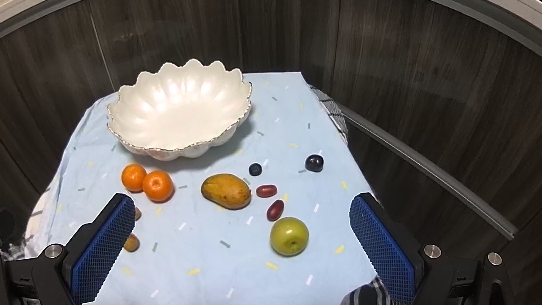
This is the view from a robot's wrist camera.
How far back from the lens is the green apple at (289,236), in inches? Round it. 11 in
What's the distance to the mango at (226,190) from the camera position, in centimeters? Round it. 35 cm
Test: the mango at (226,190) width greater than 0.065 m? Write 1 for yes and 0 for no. 0
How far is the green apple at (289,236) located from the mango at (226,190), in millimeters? 112 mm
